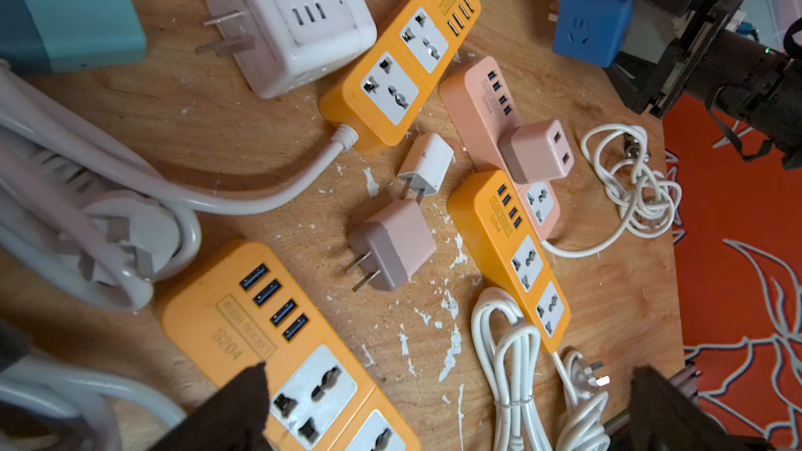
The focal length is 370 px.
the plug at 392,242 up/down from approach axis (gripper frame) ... down 5 centimetres
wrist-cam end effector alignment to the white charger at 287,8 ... left 7 centimetres and up 8 centimetres
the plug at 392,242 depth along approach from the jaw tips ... 12 centimetres
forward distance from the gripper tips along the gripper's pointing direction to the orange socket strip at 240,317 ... 6 centimetres
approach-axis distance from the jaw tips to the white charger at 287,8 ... 12 centimetres
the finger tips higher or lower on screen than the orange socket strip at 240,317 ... lower
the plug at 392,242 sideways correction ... left 3 centimetres
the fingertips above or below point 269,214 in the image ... below
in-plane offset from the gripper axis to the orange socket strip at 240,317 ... left 9 centimetres and down 4 centimetres
